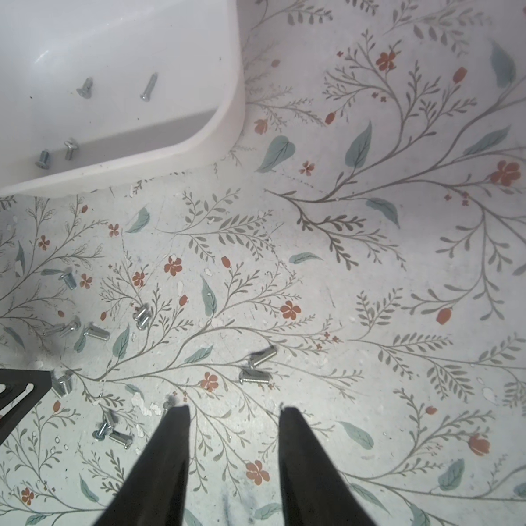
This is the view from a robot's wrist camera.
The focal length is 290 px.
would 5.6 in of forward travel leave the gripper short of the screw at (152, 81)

Yep

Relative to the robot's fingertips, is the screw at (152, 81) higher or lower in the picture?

Higher

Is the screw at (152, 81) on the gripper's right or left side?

Left

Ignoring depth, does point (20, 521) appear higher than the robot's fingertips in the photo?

Nope

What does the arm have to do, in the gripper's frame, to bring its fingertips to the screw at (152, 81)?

Left: 2.9 in, up: 4.0 in, forward: 9.3 in

